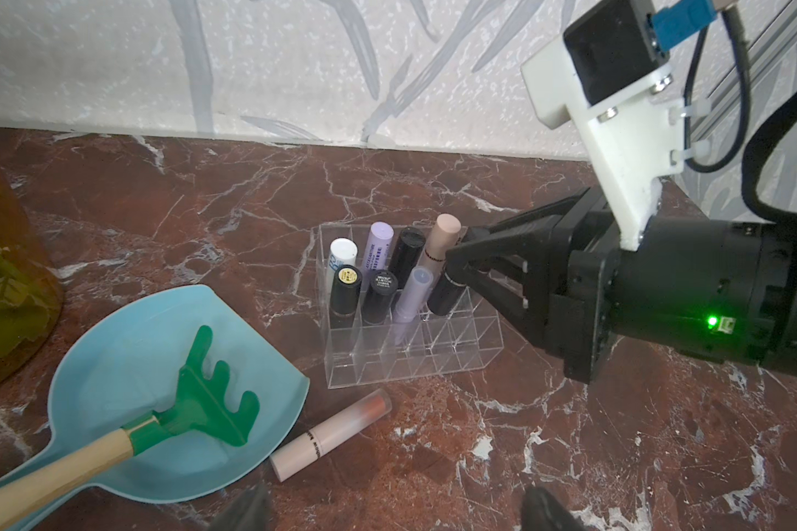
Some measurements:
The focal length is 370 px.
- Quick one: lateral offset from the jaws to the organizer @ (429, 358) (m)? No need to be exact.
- right: 0.03 meters
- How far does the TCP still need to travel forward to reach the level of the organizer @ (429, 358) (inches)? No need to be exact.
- ~8 inches
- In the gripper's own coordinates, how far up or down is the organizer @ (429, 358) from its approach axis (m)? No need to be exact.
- down: 0.10 meters
